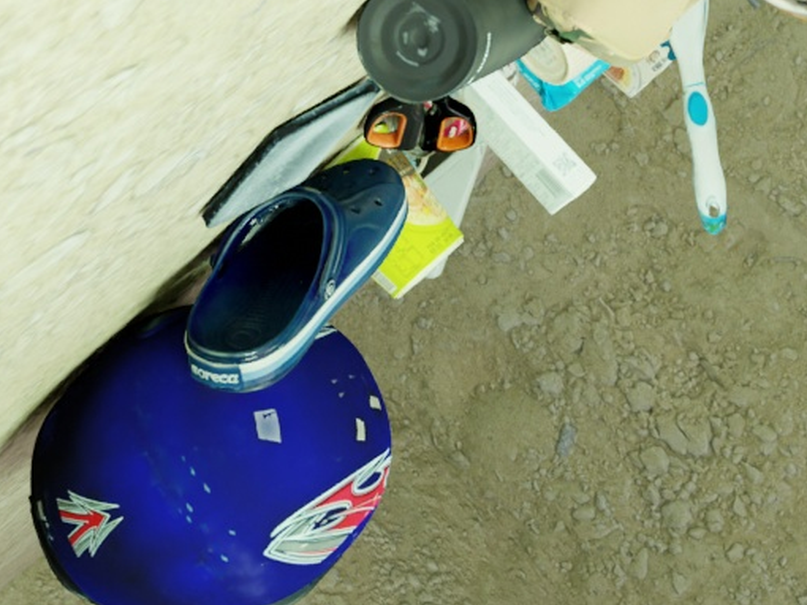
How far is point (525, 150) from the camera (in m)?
1.136
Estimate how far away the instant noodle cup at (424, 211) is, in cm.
124.8
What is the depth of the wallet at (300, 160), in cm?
95.2
